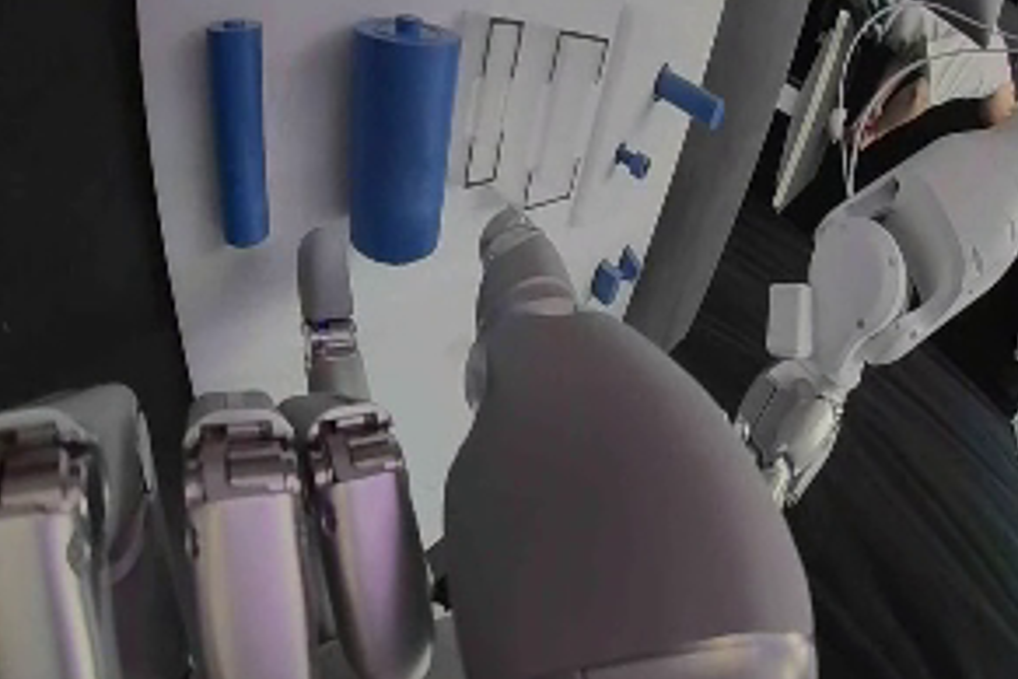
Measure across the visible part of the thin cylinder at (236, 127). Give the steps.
Physical size ≈ 5.2 cm
Edges: (232, 22), (241, 245)
Apparent size = √((241 − 232)² + (245 − 22)²) = 223 px
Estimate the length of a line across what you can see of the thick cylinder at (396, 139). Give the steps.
Physical size ≈ 2.9 cm
Edges: (350, 137), (448, 142)
Apparent size = √((448 − 350)² + (142 − 137)²) = 98 px
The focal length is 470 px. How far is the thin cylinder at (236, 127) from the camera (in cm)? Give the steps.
Distance from the camera = focal length × physical size ÷ apparent size = 470 × 5.2 ÷ 223 = 11.0 cm
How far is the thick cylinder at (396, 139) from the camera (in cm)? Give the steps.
Distance from the camera = focal length × physical size ÷ apparent size = 470 × 2.9 ÷ 98 = 13.9 cm
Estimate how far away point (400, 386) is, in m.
0.226
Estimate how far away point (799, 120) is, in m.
1.227
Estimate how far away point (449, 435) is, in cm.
28.8
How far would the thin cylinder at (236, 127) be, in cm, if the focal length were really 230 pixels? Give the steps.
Distance from the camera = focal length × physical size ÷ apparent size = 230 × 5.2 ÷ 223 = 5.4 cm
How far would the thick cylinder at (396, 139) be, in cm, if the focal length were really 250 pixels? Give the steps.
Distance from the camera = focal length × physical size ÷ apparent size = 250 × 2.9 ÷ 98 = 7.4 cm
